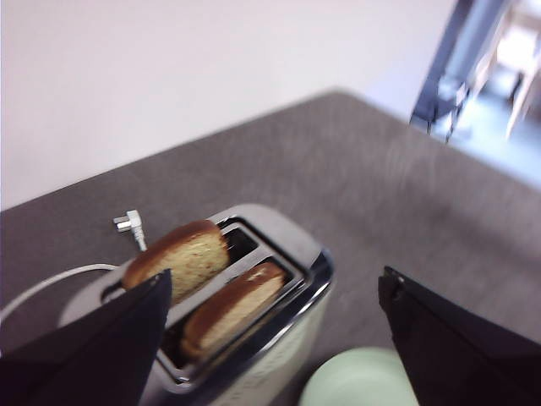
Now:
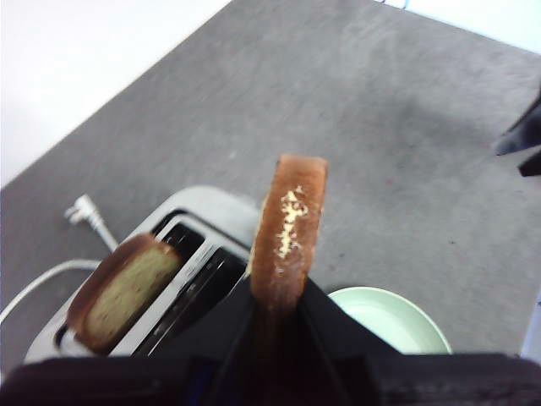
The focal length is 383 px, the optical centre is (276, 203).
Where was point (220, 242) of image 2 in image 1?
[270, 252]
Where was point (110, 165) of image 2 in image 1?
[164, 193]
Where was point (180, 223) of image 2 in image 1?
[238, 229]
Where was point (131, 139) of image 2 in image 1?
[188, 177]
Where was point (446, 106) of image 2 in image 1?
[478, 221]
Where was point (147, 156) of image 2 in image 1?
[199, 194]
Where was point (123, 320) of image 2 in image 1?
hidden
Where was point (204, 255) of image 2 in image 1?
[256, 258]
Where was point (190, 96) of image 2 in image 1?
[248, 158]
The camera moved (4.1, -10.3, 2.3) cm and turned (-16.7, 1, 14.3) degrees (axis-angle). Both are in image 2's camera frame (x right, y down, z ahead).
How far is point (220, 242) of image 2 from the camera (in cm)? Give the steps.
Match in image 1: (270, 252)
Lens distortion: small
Without the rotation = (270, 252) rotated by (16.7, -1, -14.3) degrees = (262, 142)
Shift in y = 142 - 242 = -100 px
Pixels from centre = 142 - 203 = -61 px
Depth = (focal length × move down - pixels from centre × move ahead) / shift = (383 × (-10.3) - (-61) × 2.3) / (-100) = (-3944.9 - (-140.3)) / (-100) = -3804.6 / (-100) = 38.0 cm
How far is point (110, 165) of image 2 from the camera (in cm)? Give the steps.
Match in image 1: (164, 193)
Lens distortion: small
Without the rotation = (164, 193) rotated by (16.7, -1, -14.3) degrees = (139, 109)
Shift in y = 109 - 165 = -56 px
Pixels from centre = 109 - 203 = -94 px
Depth = (focal length × move down - pixels from centre × move ahead) / shift = (383 × (-10.3) - (-94) × 2.3) / (-56) = (-3944.9 - (-216.2)) / (-56) = -3728.7 / (-56) = 66.6 cm
